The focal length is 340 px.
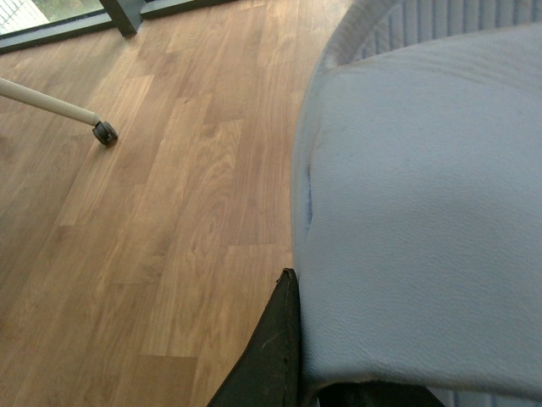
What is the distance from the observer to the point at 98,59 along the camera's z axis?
44.76 inches

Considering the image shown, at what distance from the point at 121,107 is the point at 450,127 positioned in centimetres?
101.2

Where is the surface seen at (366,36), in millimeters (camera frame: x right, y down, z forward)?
(31, -56, 111)

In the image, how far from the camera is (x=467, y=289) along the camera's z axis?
60mm

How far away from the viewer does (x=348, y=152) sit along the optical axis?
0.254 feet

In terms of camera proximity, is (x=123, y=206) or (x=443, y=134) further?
(x=123, y=206)

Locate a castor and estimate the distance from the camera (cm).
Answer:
(104, 131), 83.9 cm

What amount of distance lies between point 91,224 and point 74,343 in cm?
25.4

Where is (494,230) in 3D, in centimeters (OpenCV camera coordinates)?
(4.1, 0.4, 6.2)

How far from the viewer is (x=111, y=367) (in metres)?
0.549

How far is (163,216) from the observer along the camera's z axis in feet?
2.258

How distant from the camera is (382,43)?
111 millimetres

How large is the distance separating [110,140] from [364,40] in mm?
878

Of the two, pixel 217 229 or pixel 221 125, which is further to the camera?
pixel 221 125

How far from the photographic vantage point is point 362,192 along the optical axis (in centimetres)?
7.1

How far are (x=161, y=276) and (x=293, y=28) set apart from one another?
2.358 feet

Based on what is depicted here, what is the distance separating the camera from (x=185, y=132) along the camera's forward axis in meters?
0.809

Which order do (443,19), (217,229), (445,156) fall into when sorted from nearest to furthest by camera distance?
1. (445,156)
2. (443,19)
3. (217,229)
